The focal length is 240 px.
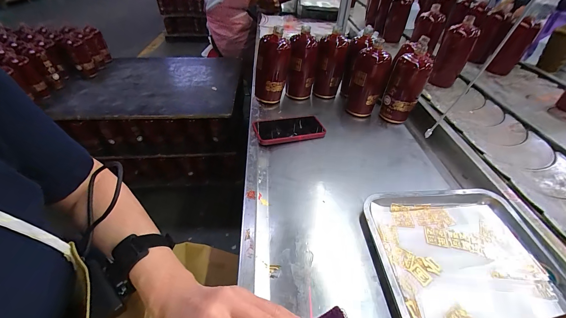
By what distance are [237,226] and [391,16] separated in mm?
1286

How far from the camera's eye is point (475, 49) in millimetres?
911

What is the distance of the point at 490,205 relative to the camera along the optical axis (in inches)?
17.10

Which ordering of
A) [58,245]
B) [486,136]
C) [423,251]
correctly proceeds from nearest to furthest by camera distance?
[58,245]
[423,251]
[486,136]

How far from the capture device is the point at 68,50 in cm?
113.2

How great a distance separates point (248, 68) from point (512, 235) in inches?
54.05

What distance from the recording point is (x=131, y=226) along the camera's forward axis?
1.048 feet

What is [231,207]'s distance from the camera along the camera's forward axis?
1174 millimetres

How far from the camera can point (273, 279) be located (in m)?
0.343

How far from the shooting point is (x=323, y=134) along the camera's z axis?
1.941 feet

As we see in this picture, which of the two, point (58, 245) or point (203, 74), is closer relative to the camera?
point (58, 245)

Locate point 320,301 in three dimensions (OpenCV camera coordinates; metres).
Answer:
(0.050, 0.189, 0.322)

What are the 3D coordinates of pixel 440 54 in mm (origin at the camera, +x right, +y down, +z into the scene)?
(524, -349, 805)

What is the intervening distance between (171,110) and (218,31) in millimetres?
742

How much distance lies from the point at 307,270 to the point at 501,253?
0.302m

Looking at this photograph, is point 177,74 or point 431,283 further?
point 177,74

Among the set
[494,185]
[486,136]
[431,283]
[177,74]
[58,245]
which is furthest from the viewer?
[177,74]

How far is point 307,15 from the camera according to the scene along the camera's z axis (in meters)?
1.415

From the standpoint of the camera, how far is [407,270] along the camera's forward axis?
14.00 inches

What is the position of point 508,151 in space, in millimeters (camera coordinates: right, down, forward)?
(511, -17, 548)

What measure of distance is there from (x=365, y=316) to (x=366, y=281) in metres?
0.046

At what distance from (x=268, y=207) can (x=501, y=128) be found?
2.083ft

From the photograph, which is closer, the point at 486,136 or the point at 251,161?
the point at 251,161
